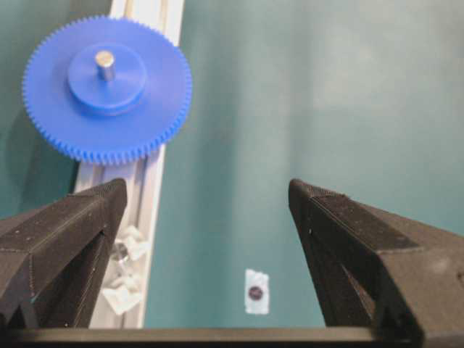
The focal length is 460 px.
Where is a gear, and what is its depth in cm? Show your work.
Pixel: (109, 119)
Opposite edges: (22, 90), (191, 90)
Span in the image = 191 − 22 = 169 px
True span ≈ 11.8 cm
Depth = focal length × true span / span in the image = 460 × 11.8 / 169 = 32.1 cm
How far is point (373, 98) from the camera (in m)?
0.435
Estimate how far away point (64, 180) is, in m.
0.357
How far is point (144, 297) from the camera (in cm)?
31.8
